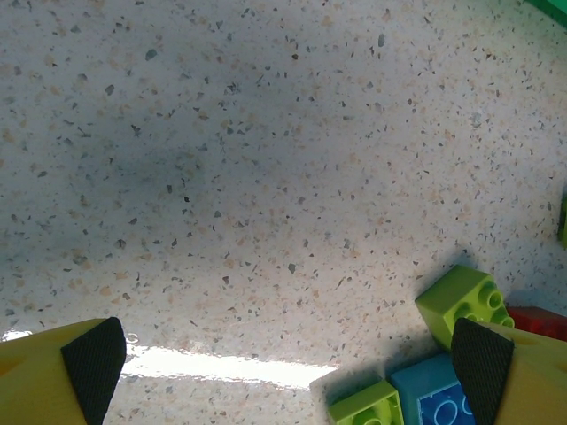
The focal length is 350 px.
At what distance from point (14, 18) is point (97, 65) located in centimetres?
2.5

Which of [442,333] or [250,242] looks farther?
[442,333]

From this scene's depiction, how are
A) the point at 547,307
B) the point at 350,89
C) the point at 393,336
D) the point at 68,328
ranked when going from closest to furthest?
1. the point at 68,328
2. the point at 350,89
3. the point at 393,336
4. the point at 547,307

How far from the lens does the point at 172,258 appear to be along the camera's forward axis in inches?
5.10

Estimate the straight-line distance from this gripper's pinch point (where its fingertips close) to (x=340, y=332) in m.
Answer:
0.07

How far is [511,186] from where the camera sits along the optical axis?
7.15 inches

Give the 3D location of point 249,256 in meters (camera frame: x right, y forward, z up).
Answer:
(-0.014, 0.139, -0.018)

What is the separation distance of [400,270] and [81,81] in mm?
151

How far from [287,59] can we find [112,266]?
10.2cm

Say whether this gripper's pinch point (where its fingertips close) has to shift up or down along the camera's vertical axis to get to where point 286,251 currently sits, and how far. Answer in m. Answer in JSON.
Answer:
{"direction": "up", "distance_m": 0.018}

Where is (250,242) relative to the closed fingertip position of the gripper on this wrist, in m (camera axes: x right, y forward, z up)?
(-0.015, 0.045, 0.022)

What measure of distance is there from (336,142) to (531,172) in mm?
119

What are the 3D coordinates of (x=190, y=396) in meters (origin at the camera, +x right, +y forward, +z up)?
(-0.037, 0.137, -0.074)

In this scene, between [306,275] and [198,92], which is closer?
[198,92]

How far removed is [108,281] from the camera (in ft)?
0.40

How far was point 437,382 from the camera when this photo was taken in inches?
6.02

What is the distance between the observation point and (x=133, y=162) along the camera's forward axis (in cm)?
12.2

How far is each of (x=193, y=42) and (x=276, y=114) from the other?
4.0 centimetres

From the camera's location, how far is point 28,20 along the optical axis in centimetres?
10.8

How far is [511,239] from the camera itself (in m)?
0.19

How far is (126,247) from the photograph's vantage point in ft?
0.41

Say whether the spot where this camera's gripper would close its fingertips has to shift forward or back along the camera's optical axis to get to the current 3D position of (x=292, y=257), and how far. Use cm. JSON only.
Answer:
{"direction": "forward", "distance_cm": 5.2}

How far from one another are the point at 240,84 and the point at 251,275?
0.07 metres

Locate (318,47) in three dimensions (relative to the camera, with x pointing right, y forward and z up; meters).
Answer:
(0.014, 0.139, 0.067)

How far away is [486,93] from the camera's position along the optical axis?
17.0 cm

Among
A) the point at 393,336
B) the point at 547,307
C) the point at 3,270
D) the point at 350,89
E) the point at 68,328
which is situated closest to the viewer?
the point at 68,328

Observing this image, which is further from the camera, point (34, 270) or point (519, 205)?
point (519, 205)
